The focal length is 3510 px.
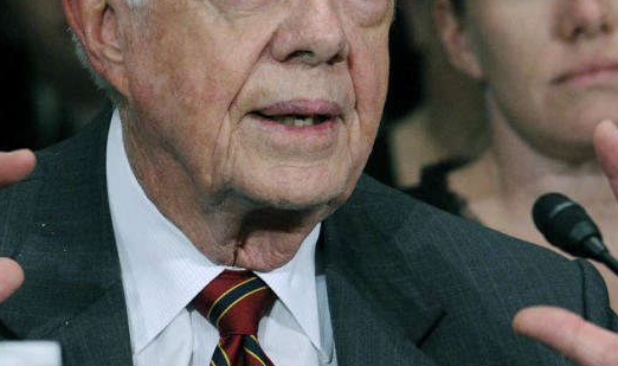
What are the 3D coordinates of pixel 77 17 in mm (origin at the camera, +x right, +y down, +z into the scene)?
(-279, -200, 4225)

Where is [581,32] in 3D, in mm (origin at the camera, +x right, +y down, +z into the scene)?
(416, -230, 5370)

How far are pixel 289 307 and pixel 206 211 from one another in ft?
0.48

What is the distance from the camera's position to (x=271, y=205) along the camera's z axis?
3826mm

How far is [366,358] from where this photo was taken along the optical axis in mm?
3886

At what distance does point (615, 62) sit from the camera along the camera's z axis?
5.34 metres

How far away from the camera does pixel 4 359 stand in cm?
258

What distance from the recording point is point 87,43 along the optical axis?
4.22 meters

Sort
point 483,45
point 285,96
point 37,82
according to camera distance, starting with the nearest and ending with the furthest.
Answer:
point 285,96
point 483,45
point 37,82

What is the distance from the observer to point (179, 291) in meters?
3.93

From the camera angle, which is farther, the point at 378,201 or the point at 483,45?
the point at 483,45

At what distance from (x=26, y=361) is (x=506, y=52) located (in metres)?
2.96

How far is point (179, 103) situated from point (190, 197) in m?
0.12

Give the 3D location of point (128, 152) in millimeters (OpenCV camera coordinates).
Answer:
(-216, -37, 4202)

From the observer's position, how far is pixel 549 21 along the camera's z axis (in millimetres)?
5415

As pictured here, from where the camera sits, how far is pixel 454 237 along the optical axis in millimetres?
4306

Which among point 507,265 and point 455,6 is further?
point 455,6

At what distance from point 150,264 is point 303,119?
0.25 m

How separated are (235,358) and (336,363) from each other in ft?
0.70

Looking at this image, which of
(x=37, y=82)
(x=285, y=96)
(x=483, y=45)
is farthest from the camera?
(x=37, y=82)

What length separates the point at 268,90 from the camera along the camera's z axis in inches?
153

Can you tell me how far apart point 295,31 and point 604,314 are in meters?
0.58
